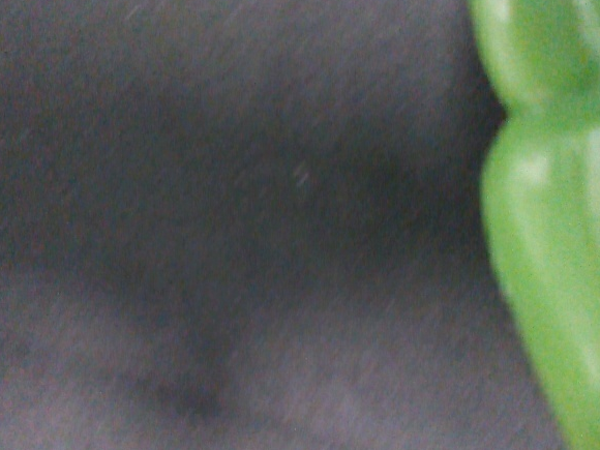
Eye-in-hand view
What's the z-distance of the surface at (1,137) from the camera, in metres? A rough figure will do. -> 0.14
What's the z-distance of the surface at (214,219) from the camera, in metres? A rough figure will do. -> 0.14
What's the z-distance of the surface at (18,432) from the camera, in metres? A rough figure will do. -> 0.14
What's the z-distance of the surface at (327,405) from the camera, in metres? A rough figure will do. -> 0.14
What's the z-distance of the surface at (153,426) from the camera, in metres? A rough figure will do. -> 0.14
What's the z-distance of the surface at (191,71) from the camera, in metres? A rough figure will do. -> 0.14
